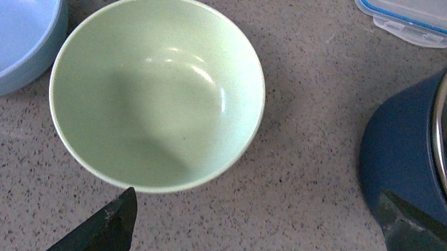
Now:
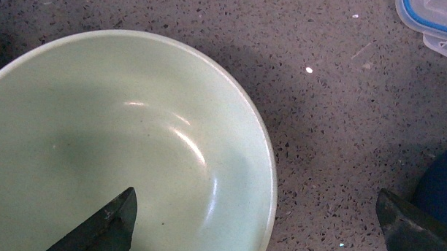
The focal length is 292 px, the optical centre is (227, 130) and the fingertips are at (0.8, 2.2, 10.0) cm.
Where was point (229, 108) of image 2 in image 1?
[237, 54]
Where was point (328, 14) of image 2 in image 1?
[304, 2]
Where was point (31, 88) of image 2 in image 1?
[104, 32]
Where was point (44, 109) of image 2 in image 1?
[108, 50]
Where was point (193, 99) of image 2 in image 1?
[211, 48]
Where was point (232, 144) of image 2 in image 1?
[237, 79]
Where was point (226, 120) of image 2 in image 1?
[234, 62]
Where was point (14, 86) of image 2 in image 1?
[92, 30]
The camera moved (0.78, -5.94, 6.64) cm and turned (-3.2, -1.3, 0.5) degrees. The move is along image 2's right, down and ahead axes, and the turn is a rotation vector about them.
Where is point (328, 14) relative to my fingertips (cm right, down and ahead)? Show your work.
Match in image 1: (304, 2)
Lens distortion: small
With the camera's turn undone = (304, 2) rotated by (3.2, 1.3, -0.5) degrees = (312, -20)
Disparity in y = -20 - 14 = -34 px
Pixels from centre = -20 - 130 = -150 px
Depth = (focal length * move down - pixels from centre * move ahead) / disparity = (292 * (-5.94) - (-150) * 6.64) / (-34) = (-1734.48 - (-996)) / (-34) = -738.48 / (-34) = 21.7 cm
Right of the camera = (x - centre x) * depth / focal length = (328 - 227) * 21.7 / 292 = 7.5 cm
Down from the camera = (y - centre y) * depth / focal length = (14 - 130) * 21.7 / 292 = -8.6 cm
Offset = (right, down, depth) - fingertips = (7.5, -8.6, 21.7) - (0.8, 2.2, 10.0) = (6.7, -10.8, 11.7) cm
Between the fingers? no
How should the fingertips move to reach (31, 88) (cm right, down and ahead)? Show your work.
Match in image 1: (104, 32)
Lens distortion: small
With the camera's turn undone = (104, 32) rotated by (3.2, 1.3, -0.5) degrees = (108, 16)
Disparity in x = 108 - 31 = 77 px
Pixels from centre = 108 - 227 = -119 px
Depth = (focal length * move right - pixels from centre * move ahead) / disparity = (292 * 0.78 - (-119) * 6.64) / 77 = (227.76 - (-790.16)) / 77 = 1017.92 / 77 = 13.2 cm
Right of the camera = (x - centre x) * depth / focal length = (31 - 227) * 13.2 / 292 = -8.9 cm
Down from the camera = (y - centre y) * depth / focal length = (88 - 130) * 13.2 / 292 = -1.9 cm
Offset = (right, down, depth) - fingertips = (-8.9, -1.9, 13.2) - (0.8, 2.2, 10.0) = (-9.7, -4.1, 3.2) cm
Between the fingers? no
